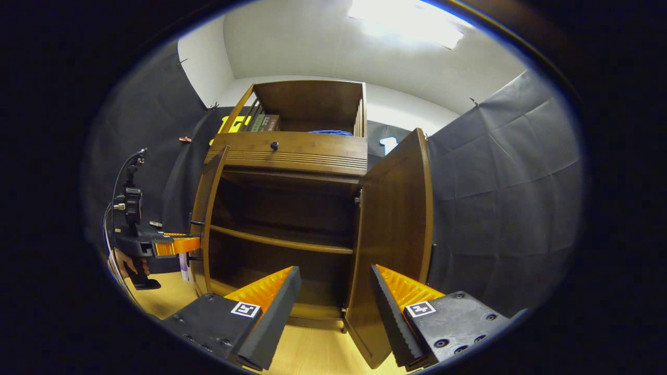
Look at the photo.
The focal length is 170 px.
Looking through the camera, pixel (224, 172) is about 19.7 in away.
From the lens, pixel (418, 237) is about 6.8 in away.
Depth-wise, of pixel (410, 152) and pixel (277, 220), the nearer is pixel (410, 152).
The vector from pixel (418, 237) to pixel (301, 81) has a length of 33.8 in.
